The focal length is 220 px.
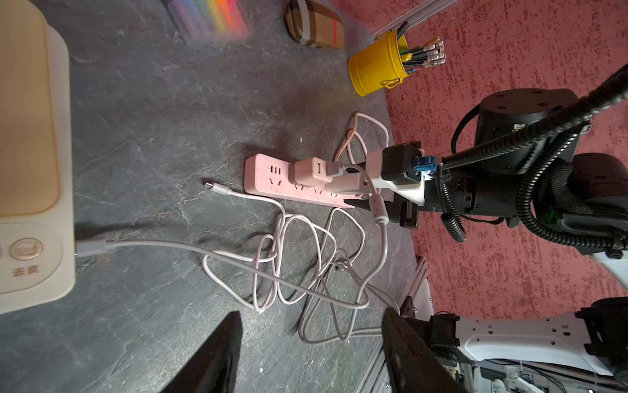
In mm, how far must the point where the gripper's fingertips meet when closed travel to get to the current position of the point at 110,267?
178

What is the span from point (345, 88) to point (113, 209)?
470 millimetres

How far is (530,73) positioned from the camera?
55.5cm

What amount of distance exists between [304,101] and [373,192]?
9.39 inches

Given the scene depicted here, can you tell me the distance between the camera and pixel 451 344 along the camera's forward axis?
449 millimetres

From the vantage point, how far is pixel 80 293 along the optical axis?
0.526 feet

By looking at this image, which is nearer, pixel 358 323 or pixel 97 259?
pixel 97 259

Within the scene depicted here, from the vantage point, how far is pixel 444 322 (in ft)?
1.612

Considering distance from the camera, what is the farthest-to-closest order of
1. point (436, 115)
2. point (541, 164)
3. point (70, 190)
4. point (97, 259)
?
point (436, 115) → point (541, 164) → point (97, 259) → point (70, 190)

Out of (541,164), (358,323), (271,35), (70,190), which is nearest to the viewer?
(70,190)

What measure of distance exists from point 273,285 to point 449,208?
0.226 m

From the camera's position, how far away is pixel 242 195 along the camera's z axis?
10.24 inches

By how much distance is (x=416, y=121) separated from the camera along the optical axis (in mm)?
735

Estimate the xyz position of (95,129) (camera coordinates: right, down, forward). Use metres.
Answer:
(-0.173, -0.049, 0.177)

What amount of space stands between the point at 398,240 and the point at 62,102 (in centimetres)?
68.0

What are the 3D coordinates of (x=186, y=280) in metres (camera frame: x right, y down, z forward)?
(-0.122, 0.078, 0.214)

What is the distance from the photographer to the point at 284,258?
312mm

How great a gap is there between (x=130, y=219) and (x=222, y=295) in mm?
113

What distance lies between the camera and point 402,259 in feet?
2.155

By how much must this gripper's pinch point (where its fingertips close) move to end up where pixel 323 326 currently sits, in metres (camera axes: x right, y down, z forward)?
(0.019, 0.148, 0.261)

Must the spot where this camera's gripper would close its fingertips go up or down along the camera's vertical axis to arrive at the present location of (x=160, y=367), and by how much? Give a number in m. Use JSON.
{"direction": "down", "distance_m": 0.089}

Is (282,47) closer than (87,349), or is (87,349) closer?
(87,349)

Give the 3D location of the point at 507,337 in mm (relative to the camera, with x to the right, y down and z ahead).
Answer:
(344, 234, 385)

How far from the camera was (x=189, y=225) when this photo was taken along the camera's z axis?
0.726 feet

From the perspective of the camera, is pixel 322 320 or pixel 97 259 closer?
pixel 97 259

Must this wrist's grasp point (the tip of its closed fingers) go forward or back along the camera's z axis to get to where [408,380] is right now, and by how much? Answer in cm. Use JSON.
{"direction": "back", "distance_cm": 2.0}

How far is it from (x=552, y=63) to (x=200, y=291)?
849mm
